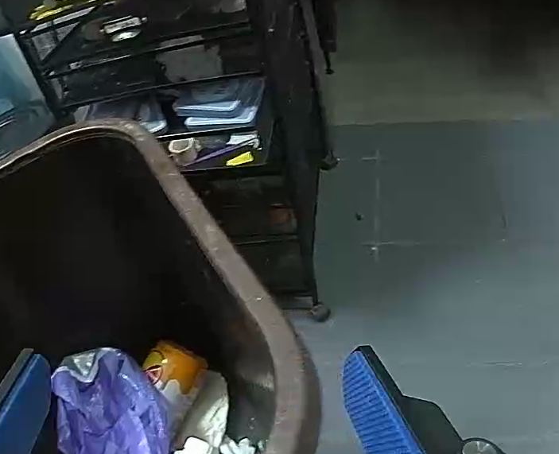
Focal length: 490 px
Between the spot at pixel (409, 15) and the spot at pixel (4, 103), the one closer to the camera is the spot at pixel (4, 103).
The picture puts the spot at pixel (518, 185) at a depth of 113 cm.
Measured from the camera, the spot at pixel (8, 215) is 33 cm away.
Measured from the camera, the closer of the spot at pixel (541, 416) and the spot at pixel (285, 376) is the spot at pixel (285, 376).
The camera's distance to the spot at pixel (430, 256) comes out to 102 cm.
